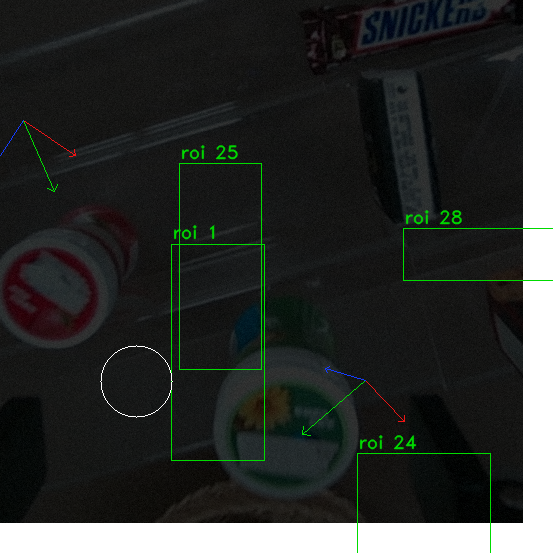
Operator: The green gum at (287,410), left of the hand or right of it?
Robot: With respect to the fingers, the green gum at (287,410) is located on the right.
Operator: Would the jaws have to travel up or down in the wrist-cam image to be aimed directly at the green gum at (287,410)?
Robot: In the wrist camera frame, the gripper points at the green gum at (287,410) by going down.
